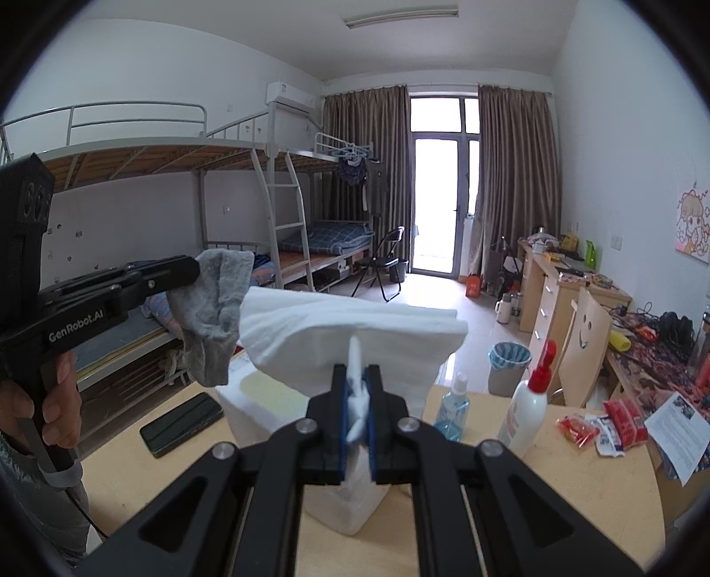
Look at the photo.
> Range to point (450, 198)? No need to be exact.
Point (450, 198) sits about 335 centimeters away.
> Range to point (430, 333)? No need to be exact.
Point (430, 333) sits about 12 centimeters away.
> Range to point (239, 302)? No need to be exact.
Point (239, 302) sits about 18 centimeters away.
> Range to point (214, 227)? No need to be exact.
Point (214, 227) sits about 246 centimeters away.
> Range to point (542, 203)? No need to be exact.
Point (542, 203) sits about 263 centimeters away.
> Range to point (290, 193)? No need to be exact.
Point (290, 193) sits about 339 centimeters away.
